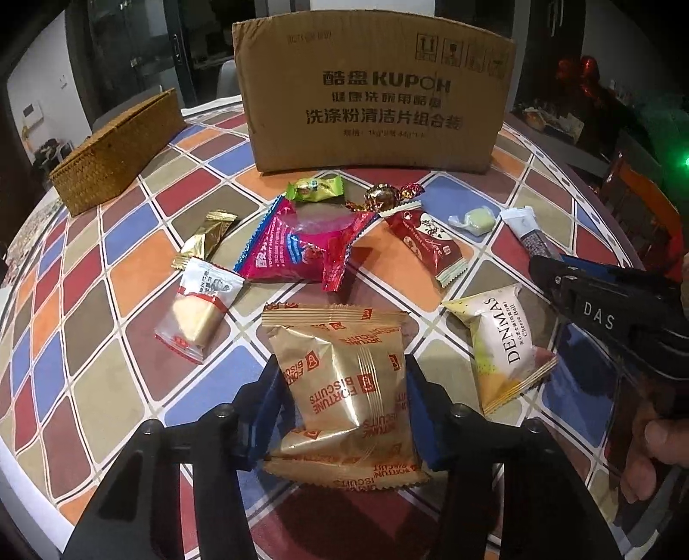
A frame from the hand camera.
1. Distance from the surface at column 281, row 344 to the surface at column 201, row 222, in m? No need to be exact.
That's roughly 0.15 metres.
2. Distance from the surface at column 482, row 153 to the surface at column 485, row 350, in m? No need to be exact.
That's roughly 0.20 metres.
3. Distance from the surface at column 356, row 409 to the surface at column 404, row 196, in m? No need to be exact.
That's roughly 0.15 metres.
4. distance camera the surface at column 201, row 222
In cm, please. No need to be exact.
Roughly 19 centimetres.
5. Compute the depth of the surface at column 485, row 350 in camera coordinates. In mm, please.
The camera is 110 millimetres from the surface at column 485, row 350.
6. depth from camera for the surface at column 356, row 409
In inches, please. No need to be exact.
Around 3 inches.
